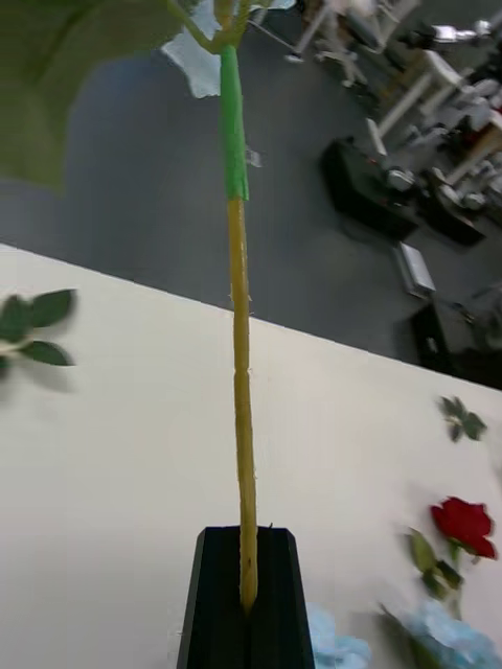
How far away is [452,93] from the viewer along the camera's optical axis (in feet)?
8.112

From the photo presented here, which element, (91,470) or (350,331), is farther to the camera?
(350,331)

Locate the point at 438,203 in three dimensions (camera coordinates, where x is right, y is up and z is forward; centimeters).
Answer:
(168.8, 117.1, 362.3)

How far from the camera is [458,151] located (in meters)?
5.188

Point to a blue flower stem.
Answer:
(242,345)

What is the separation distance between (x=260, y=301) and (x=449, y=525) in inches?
53.28

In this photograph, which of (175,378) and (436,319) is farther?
(436,319)

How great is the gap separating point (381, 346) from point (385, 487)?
5.647ft

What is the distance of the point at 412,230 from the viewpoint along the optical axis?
116.10 inches

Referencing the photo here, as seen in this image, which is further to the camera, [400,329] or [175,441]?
[400,329]

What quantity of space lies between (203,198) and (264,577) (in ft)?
6.919

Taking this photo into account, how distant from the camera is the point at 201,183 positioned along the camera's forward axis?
6.891 feet

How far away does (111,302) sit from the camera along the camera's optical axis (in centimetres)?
51.0

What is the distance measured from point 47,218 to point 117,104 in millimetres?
933

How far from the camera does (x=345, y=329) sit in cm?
212.7

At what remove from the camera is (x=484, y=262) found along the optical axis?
400.0 cm

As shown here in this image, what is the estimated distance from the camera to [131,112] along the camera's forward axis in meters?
2.074

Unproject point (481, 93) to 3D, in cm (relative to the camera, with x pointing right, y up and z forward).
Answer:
(135.5, 140.8, 236.1)
